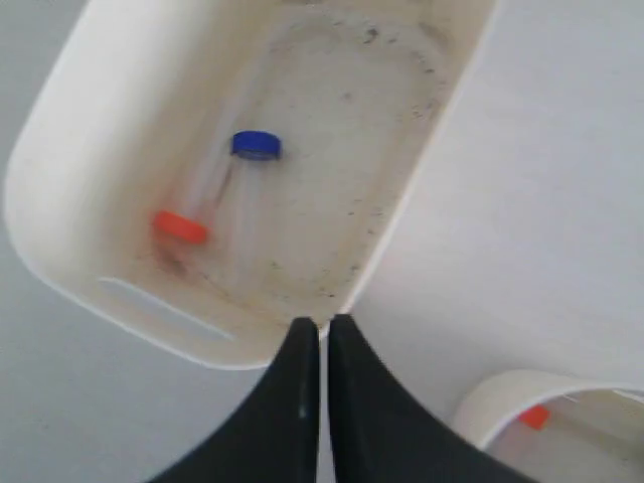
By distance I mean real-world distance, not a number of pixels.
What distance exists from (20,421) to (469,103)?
1.244 ft

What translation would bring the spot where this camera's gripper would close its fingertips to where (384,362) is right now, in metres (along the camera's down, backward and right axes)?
(0.059, -0.197, 0.042)

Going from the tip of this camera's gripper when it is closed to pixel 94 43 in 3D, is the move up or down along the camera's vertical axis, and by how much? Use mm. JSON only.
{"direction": "up", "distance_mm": 117}

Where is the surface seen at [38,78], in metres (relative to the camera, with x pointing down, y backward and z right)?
(-0.112, -0.399, -0.224)

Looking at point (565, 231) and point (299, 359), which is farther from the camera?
point (565, 231)

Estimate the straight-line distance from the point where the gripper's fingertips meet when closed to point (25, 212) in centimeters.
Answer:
17.3

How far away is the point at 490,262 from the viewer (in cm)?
31.7

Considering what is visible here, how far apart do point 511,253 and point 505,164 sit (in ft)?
0.191

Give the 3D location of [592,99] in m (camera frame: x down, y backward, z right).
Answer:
(-0.079, -0.325, 0.177)

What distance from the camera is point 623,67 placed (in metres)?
0.327

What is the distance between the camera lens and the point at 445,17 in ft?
1.040

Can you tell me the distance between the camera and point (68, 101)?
240 mm

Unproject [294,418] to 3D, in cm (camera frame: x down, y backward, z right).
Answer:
(3.0, -7.5, -0.4)

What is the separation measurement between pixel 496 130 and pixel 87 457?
0.351m

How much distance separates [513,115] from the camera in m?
0.331

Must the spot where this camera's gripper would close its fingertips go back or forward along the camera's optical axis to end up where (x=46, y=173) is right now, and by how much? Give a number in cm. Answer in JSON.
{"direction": "forward", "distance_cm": 12.0}

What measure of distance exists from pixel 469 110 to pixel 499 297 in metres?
0.125

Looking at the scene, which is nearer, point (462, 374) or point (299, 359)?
point (299, 359)

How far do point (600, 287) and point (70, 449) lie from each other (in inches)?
14.16

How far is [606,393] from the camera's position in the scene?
0.288m

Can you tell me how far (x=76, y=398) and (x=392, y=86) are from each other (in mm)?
309

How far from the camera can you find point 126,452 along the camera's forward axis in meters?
0.334

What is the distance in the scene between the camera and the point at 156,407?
1.103 ft

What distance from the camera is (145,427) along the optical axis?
33.5 cm
